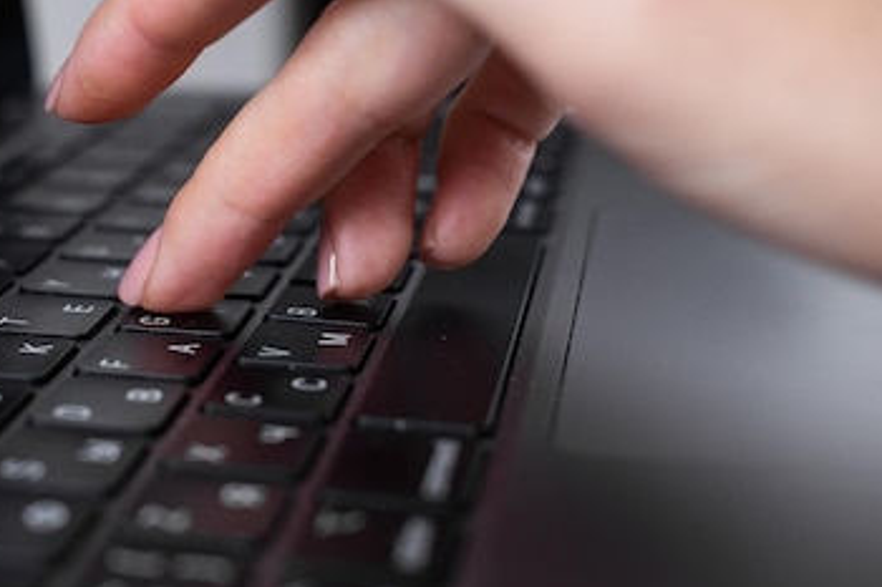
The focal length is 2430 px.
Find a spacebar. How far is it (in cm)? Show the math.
Location: (452, 346)
Opposite edges: (396, 429), (525, 240)
Apparent size = √((525 − 396)² + (429 − 240)²) = 229 px
Real size ≈ 3.0 cm
Depth = focal length × real size ÷ apparent size = 2430 × 3.0 ÷ 229 = 31.8 cm
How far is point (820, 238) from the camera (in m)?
0.26
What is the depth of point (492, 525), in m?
0.27
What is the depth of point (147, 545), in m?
0.27
